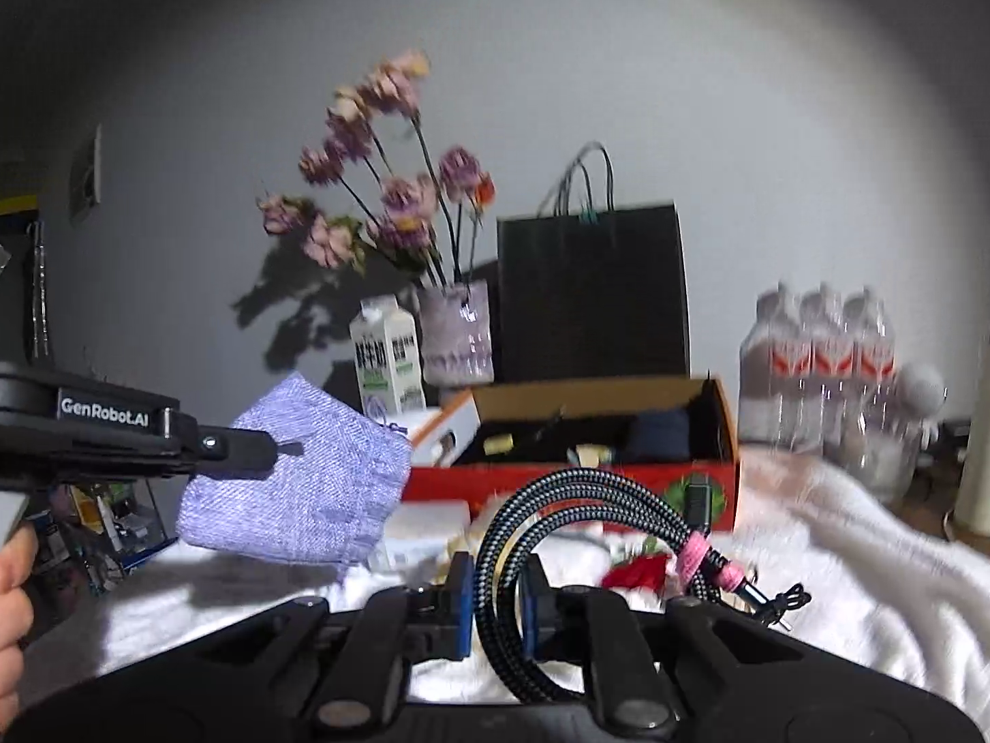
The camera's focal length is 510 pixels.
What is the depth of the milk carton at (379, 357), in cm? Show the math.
True size ≈ 9.6 cm
Endpoints: (355, 361), (418, 351)
Size in the image = √((418 - 355)² + (361 - 351)²) = 64 px
Distance from the camera = focal length × true size / size in the image = 510 × 9.6 / 64 = 76.5 cm
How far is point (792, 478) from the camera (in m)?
0.42
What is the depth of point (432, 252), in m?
0.66
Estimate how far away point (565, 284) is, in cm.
63.5
